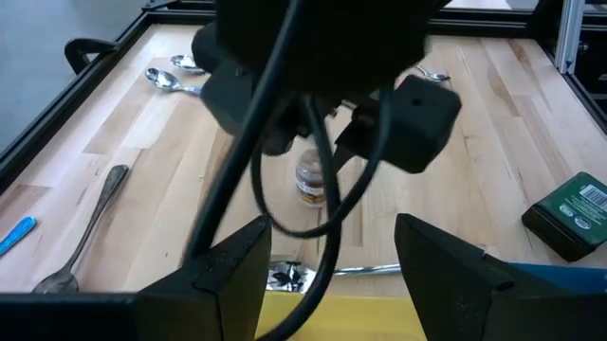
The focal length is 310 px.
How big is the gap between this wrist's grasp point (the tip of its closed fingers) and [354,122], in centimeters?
10.9

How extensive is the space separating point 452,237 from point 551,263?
289 mm

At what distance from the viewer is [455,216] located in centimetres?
32.2

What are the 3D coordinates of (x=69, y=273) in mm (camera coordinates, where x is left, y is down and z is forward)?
(216, 91, 277)

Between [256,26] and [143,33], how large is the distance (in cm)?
60.4

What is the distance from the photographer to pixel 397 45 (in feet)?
0.301

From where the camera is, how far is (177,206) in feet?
1.091

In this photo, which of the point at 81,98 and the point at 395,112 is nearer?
the point at 395,112

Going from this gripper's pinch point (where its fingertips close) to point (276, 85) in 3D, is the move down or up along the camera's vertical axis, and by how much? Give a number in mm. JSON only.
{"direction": "up", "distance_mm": 46}

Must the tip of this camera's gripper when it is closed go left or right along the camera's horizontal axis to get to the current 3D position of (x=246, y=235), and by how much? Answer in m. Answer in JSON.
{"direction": "left", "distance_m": 0.027}

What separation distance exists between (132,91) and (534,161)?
55.9 cm

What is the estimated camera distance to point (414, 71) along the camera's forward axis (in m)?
0.486

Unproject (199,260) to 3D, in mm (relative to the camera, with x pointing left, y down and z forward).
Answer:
(25, 20, 72)

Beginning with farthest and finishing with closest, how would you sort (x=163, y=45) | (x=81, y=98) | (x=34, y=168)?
1. (x=163, y=45)
2. (x=81, y=98)
3. (x=34, y=168)

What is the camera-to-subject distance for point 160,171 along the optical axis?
0.363m

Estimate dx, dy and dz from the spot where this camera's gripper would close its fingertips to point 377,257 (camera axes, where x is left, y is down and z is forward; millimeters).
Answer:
(-58, 61, 184)

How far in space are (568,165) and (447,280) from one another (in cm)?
40.6

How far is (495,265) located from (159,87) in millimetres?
489

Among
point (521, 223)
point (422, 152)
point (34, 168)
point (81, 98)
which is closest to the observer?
point (422, 152)

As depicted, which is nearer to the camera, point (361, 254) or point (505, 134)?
point (361, 254)

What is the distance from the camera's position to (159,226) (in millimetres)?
317

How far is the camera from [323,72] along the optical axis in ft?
0.325

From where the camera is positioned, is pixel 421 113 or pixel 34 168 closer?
pixel 421 113

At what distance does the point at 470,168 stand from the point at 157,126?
40.2cm

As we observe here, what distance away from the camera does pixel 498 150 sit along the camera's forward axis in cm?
38.1

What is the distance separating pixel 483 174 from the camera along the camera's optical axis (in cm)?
35.7

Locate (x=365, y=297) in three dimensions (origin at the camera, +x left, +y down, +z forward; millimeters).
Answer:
(-43, 89, 220)
